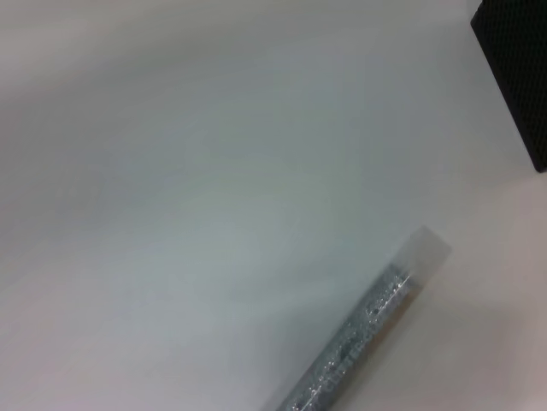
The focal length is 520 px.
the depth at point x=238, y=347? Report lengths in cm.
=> Somewhere near 19.4 centimetres.
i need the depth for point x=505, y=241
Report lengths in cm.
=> It's 20.1 centimetres away.
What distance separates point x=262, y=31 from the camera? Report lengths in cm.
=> Around 22.3 centimetres.
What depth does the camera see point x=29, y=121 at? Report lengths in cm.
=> The camera is 21.6 centimetres from point x=29, y=121.
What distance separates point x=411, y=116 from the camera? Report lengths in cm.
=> Looks like 21.3 centimetres.
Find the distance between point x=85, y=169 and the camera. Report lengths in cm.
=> 21.1 centimetres, roughly.
